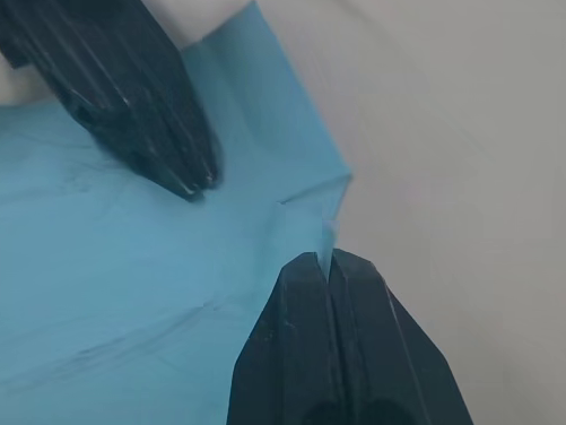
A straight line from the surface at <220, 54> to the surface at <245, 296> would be 7.9 cm long.
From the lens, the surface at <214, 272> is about 11.1 cm away.
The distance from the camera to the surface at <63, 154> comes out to 12.6 cm.
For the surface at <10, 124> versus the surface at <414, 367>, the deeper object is the surface at <10, 124>.
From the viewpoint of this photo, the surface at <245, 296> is 10.7 cm away.
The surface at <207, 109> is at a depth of 13.2 cm.
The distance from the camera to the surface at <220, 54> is 14.0 cm.
